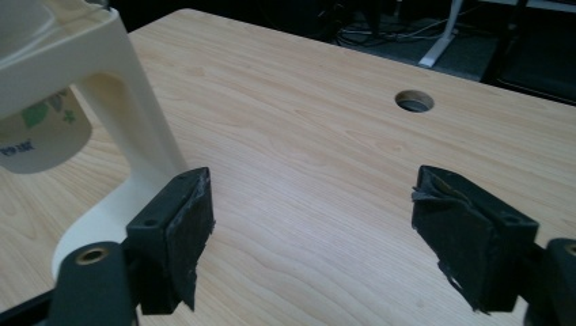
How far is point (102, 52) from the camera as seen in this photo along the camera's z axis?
0.484 feet

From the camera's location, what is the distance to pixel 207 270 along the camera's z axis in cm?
25.1

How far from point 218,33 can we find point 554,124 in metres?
0.54

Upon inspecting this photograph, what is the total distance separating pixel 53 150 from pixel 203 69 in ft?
1.10

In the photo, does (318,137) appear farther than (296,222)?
Yes

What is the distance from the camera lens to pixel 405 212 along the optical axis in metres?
0.28

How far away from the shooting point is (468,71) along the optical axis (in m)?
1.58

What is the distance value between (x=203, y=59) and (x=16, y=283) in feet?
1.25

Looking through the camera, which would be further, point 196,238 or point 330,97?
point 330,97

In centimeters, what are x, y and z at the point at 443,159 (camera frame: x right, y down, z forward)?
(17.0, -0.3, 32.0)

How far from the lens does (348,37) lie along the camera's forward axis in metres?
1.92

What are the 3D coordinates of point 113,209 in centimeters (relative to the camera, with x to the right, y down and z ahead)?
(-17.0, 4.6, 28.6)

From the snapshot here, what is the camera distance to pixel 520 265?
0.07 meters

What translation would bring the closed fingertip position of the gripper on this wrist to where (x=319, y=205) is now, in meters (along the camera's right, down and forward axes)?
(0.023, 0.036, 0.177)

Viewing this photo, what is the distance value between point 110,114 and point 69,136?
5.0cm

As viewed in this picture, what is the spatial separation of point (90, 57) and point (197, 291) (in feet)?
0.61

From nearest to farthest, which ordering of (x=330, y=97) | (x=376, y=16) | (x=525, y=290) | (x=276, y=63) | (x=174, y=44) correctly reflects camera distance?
1. (x=525, y=290)
2. (x=330, y=97)
3. (x=276, y=63)
4. (x=174, y=44)
5. (x=376, y=16)

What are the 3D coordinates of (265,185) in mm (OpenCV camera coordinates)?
(-23, 24, 310)

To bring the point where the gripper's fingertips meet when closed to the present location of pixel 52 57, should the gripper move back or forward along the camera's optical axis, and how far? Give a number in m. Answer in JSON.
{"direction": "forward", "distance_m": 0.019}

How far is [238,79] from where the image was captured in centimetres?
44.9

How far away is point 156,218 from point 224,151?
0.28 meters

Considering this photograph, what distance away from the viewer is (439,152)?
327 mm

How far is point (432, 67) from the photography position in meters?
1.62

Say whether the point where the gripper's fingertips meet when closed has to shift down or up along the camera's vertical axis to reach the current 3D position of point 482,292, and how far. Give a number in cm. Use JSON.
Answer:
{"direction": "down", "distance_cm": 2.4}

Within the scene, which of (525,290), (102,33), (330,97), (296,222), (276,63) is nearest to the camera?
(525,290)

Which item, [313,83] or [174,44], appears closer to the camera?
[313,83]

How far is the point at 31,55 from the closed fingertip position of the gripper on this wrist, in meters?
0.13
